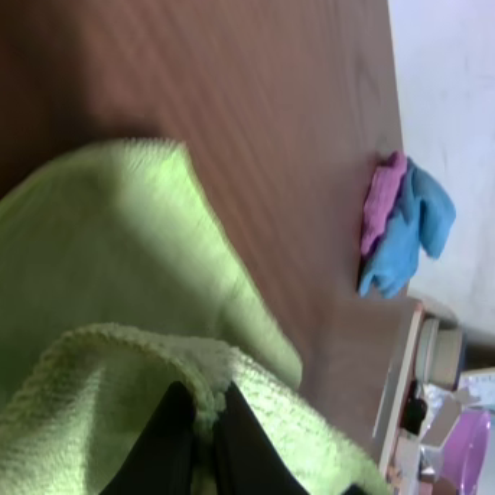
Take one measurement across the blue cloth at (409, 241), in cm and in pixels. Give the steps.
Actual size ≈ 15.1 cm
Opposite edges: (386, 298), (435, 182)
Size in pixels = √((435 - 386)² + (298 - 182)²) = 126 px
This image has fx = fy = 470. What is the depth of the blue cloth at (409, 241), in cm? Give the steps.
Depth = focal length · actual size / size in pixels = 470 · 15.1 / 126 = 56.3 cm
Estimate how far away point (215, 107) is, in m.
0.222
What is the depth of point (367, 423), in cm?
82.1
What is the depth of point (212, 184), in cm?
23.3
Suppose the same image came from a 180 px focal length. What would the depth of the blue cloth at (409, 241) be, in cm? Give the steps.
Depth = focal length · actual size / size in pixels = 180 · 15.1 / 126 = 21.6 cm
